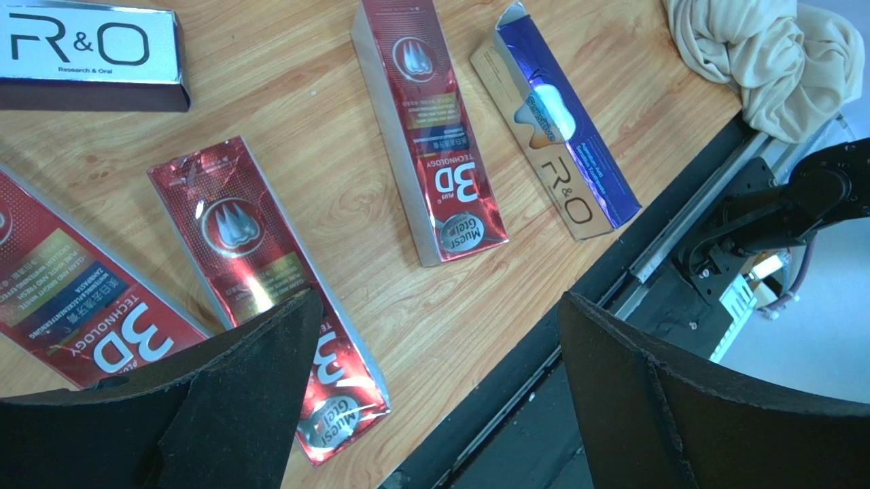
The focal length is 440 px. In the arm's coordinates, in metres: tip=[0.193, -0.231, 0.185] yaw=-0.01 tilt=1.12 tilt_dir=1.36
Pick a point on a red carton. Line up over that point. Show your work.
Red carton: pixel (445, 191)
Where the gripper would land: (355, 321)
Error right in the image ≈ 0.056 m
Error up in the image ≈ 0.091 m
Image right, in the arm's axes = (cos(yaw), sin(yaw)) = (cos(-0.01), sin(-0.01)) = (1.000, -0.010)
Image up, in the arm's axes = (-sin(yaw), cos(yaw)) = (0.010, 1.000)
Move = error right × image right + error up × image up = 0.056 × (1.000, -0.010) + 0.091 × (0.010, 1.000) = (0.057, 0.090) m
Target = tip + move = (0.193, -0.231) + (0.057, 0.090) = (0.250, -0.141) m
Distance to move = √(0.057² + 0.090²) = 0.107 m
Lined up before moving (within 0.02 m)? 0.107 ≥ 0.02, so no
